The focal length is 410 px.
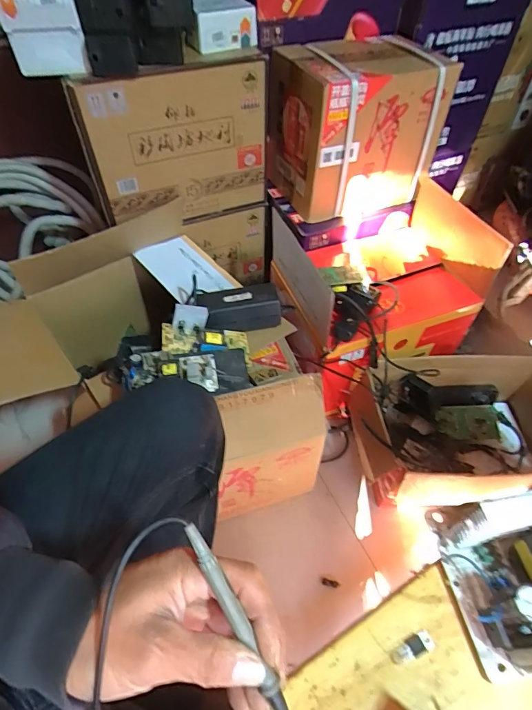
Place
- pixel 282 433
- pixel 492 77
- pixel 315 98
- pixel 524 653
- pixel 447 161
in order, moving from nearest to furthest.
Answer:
pixel 524 653, pixel 282 433, pixel 315 98, pixel 492 77, pixel 447 161

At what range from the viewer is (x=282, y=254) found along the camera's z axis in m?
0.868

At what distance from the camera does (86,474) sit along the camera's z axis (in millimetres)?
434

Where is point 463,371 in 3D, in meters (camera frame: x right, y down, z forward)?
(0.435, 0.036, 0.896)

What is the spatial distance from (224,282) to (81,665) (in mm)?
764

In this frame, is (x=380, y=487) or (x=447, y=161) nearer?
(x=380, y=487)

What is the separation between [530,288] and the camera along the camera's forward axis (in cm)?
109.4

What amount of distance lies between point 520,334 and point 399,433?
19.46 inches

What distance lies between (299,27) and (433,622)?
1.037 metres

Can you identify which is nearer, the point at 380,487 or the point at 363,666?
the point at 363,666

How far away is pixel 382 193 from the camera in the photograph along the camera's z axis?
95.2 centimetres

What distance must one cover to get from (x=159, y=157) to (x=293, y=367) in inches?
20.78

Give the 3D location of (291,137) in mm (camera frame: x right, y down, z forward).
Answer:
(56, -474, 887)

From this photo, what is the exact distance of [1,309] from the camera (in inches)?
29.88

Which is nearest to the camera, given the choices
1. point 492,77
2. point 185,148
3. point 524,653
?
point 524,653

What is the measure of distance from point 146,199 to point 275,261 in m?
0.316

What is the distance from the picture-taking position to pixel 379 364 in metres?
0.863

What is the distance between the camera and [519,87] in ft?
3.875

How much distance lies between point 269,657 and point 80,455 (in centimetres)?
30.1

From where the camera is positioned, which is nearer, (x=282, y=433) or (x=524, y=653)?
(x=524, y=653)

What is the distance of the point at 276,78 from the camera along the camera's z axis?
0.849 metres

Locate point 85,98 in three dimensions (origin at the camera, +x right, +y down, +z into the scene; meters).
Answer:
(-0.319, -0.453, 0.718)

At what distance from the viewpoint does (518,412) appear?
97.9 centimetres
